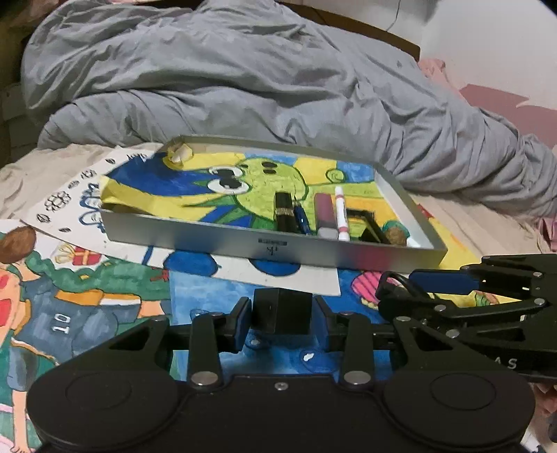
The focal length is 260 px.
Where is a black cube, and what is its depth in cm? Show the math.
Position in the image: (281, 312)
Opposite edges: (280, 334), (283, 289)
Size in the image = sqrt((283 - 280)**2 + (334 - 289)**2) = 45 px
Real size ~ 2.5 cm
Distance = focal length * real size / size in the image = 260 * 2.5 / 45 = 14.4 cm
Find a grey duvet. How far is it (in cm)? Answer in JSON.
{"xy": [109, 74], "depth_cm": 38.2}
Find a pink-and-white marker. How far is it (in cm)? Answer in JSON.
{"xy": [339, 195], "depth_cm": 33.8}
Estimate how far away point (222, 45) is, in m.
0.384
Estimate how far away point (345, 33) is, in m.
0.672
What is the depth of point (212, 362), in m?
0.066
